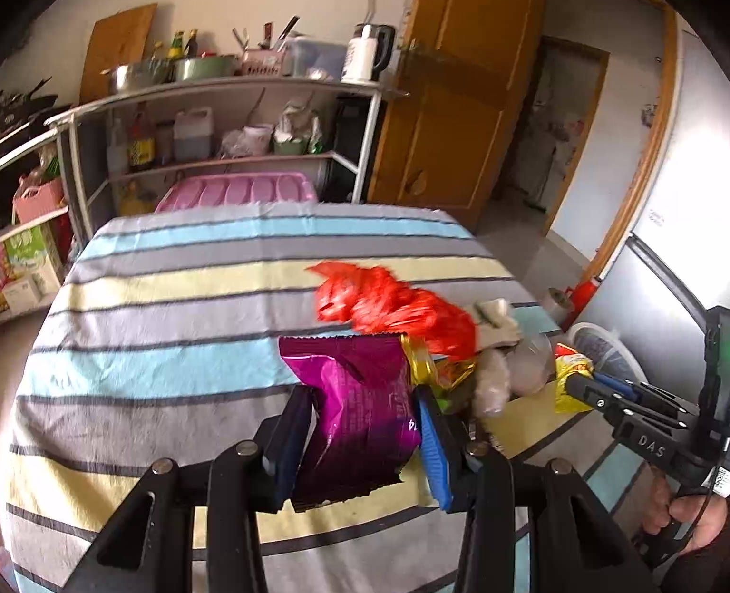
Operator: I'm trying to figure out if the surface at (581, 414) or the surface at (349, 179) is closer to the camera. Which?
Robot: surface at (581, 414)
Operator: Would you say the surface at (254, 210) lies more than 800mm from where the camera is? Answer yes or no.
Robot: no
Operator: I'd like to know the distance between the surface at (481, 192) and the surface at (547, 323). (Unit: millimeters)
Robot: 1415
